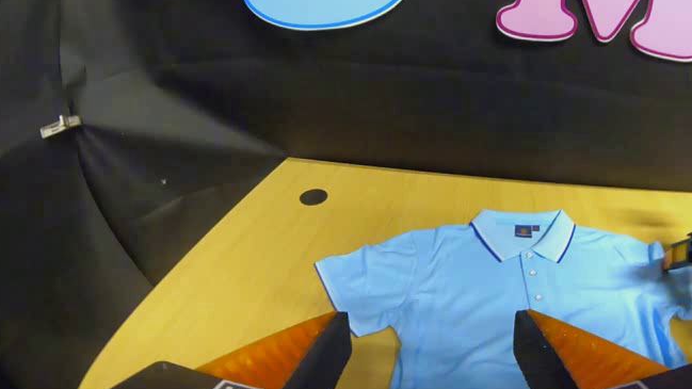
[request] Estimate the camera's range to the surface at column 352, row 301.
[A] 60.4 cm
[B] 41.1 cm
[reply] B
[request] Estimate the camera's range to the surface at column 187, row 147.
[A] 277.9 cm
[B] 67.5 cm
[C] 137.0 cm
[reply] B
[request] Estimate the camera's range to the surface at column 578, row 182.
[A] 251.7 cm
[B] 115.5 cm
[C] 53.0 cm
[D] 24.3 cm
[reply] C
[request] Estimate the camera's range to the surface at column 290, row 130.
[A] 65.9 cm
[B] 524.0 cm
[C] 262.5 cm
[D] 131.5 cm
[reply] A
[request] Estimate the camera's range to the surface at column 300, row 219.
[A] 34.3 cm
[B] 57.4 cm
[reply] B
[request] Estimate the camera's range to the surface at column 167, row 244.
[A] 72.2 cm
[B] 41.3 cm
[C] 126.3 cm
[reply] A
